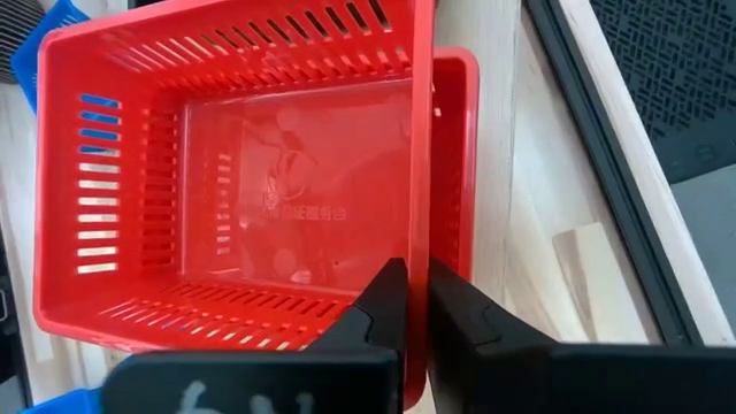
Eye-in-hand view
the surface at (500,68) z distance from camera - 7.9 inches
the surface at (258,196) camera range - 7.8 inches
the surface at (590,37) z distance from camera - 12.2 inches
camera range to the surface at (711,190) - 21.2 inches
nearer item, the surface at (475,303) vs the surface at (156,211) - The surface at (475,303)
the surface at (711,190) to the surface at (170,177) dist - 27.3 inches
